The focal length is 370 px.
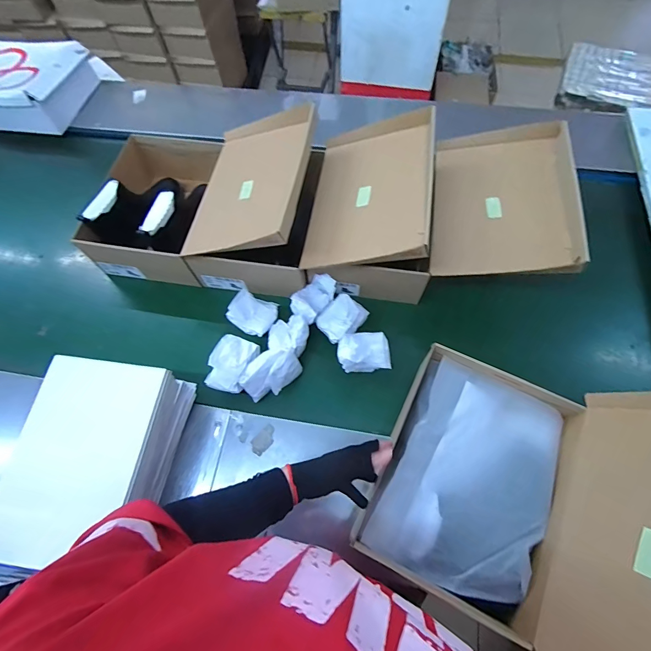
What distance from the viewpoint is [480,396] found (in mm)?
613

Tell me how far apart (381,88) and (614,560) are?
197.0cm

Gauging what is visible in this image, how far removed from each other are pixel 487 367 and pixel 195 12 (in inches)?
82.27

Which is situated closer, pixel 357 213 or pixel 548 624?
pixel 548 624

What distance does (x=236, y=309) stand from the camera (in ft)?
2.589

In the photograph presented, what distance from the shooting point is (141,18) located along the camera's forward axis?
183.2 centimetres

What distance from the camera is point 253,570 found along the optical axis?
0.875ft

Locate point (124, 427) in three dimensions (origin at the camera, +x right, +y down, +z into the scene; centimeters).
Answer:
(-38.9, 19.7, 70.9)

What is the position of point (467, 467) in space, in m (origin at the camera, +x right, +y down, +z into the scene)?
(0.224, 0.225, 0.581)

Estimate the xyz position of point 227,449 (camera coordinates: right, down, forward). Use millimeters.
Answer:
(-185, 234, 691)

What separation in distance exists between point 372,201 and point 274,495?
1.872ft

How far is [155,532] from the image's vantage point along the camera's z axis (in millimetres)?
352

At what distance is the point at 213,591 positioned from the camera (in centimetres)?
23.7

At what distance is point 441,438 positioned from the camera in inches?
23.43

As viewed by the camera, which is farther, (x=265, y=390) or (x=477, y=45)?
(x=477, y=45)

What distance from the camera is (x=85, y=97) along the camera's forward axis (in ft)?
3.756

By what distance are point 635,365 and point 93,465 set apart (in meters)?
1.088

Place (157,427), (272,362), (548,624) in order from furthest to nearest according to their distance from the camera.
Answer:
1. (272,362)
2. (157,427)
3. (548,624)

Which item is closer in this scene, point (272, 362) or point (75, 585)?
point (75, 585)

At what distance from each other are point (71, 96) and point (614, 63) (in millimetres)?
1825

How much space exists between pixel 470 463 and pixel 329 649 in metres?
0.426

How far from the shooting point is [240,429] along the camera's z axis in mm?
709

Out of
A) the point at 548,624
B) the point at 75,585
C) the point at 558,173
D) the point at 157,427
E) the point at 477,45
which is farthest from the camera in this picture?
the point at 477,45
